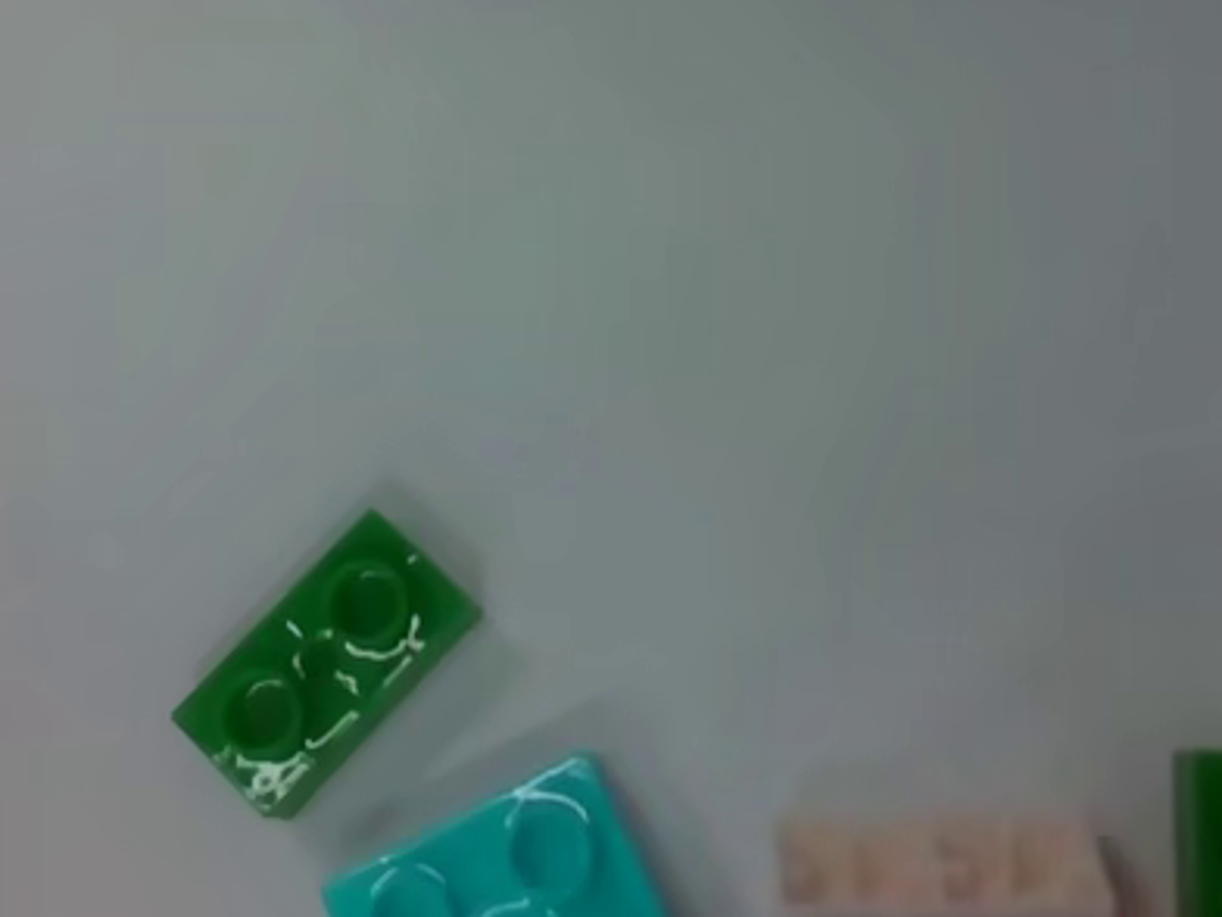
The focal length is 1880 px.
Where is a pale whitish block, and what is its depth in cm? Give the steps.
Location: (899, 899)
Edges: (780, 899), (1114, 899)
Size in pixels = 1114 - 780 = 334 px
Physical size: about 3.3 cm
Depth = focal length * physical size / size in pixels = 1880 * 3.3 / 334 = 18.6 cm
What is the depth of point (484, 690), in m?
0.21
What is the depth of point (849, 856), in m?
0.20
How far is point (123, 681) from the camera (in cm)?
21.1
